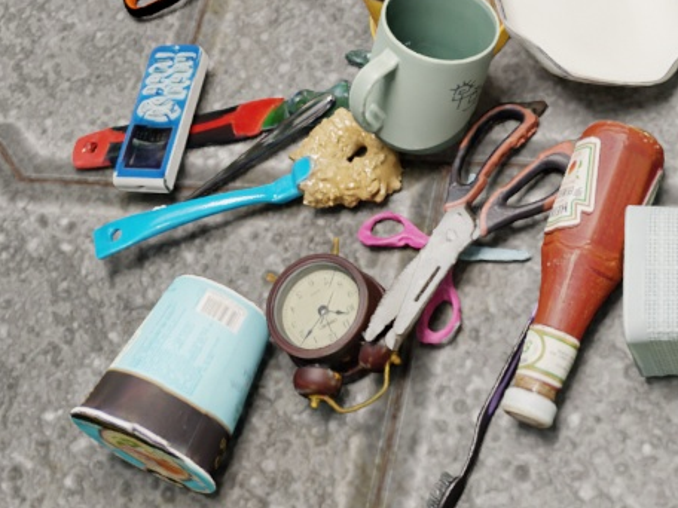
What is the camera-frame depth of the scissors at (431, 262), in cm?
96.6
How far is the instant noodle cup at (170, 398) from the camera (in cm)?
94.1
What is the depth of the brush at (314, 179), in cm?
102.1
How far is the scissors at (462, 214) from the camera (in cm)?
94.0
